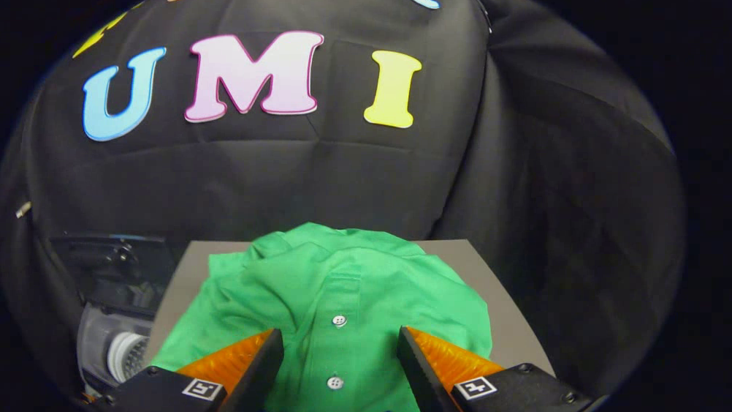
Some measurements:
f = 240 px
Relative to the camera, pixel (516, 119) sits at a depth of 59.6 centimeters.
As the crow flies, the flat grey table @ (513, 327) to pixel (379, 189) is 66.0 centimeters.
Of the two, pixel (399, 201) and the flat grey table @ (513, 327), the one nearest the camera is the flat grey table @ (513, 327).
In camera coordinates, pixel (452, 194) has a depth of 85.6 centimeters.
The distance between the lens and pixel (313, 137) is 63.5 centimeters.
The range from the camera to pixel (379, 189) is 79.6 centimeters.
